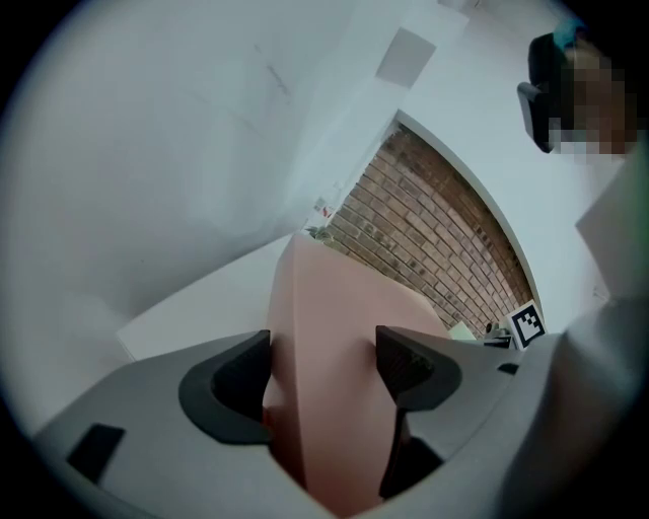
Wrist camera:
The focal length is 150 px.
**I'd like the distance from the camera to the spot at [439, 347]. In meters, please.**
0.054

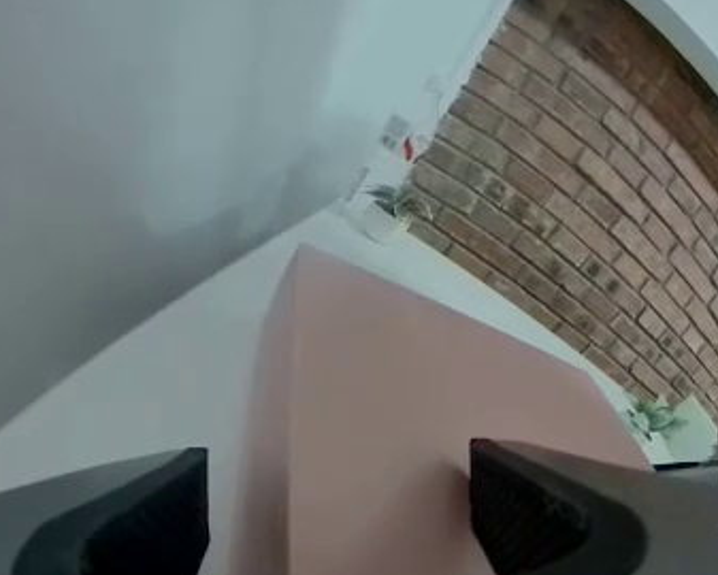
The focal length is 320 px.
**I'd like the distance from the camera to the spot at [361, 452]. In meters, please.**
0.082

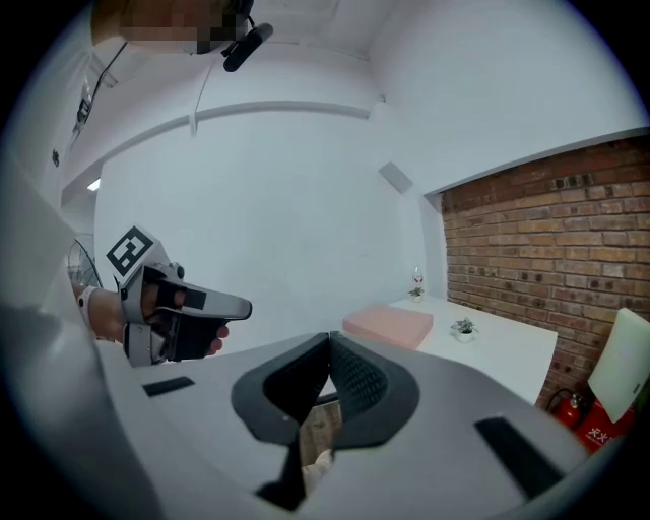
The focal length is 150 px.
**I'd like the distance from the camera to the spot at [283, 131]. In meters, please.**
0.823

